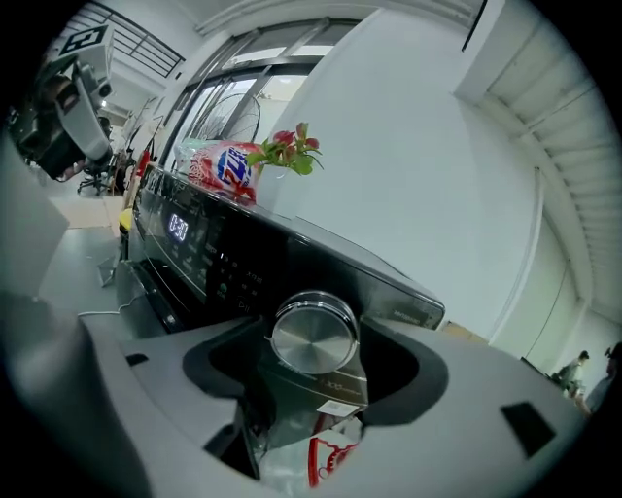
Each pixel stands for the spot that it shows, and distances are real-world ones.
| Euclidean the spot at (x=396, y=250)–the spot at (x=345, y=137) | 760mm |
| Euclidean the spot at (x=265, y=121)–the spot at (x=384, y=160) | 1184mm |
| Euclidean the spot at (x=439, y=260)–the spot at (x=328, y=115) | 1163mm |
